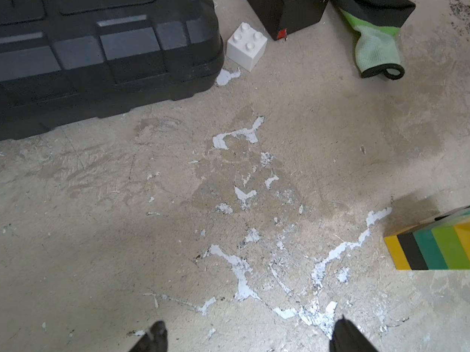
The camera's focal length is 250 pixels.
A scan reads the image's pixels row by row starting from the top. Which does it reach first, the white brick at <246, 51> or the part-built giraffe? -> the white brick
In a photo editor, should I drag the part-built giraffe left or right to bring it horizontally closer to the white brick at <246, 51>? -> left
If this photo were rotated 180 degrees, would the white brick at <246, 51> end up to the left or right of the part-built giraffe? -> right
